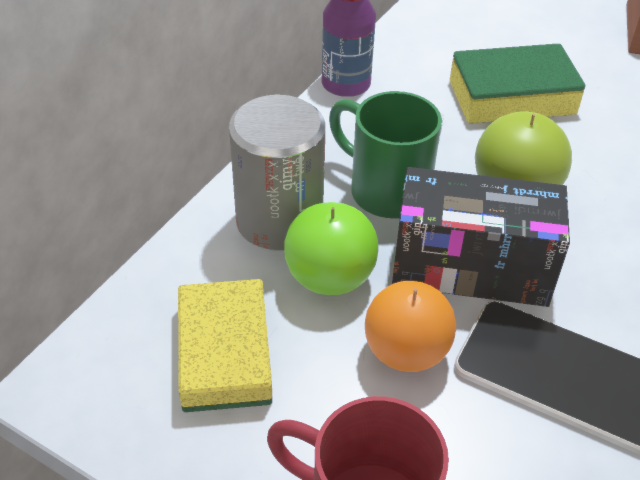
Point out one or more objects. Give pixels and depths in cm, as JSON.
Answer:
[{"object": "sponge", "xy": [516, 82], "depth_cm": 83.1}, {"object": "can", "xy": [275, 166], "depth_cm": 65.1}]

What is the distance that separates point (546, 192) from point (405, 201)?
4.32 inches

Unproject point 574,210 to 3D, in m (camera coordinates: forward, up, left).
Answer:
(0.763, 0.026, -0.223)

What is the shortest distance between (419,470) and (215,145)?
0.752m

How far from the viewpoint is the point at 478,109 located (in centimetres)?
83.0

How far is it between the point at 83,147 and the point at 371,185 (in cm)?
39.3

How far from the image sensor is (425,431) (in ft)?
1.730

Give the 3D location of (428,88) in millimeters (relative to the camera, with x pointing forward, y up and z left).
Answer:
(881, 153, -110)

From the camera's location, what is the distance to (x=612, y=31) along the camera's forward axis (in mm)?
959

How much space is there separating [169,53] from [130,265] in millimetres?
413

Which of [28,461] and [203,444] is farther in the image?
[28,461]

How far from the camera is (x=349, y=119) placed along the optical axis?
2.771ft

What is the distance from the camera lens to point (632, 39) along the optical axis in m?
0.917

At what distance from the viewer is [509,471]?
0.588 meters

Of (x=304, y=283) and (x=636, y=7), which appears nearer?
(x=304, y=283)

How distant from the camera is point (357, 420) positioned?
0.541 m

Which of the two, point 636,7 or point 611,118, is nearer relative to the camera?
point 611,118

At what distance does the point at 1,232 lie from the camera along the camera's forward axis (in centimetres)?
91.0
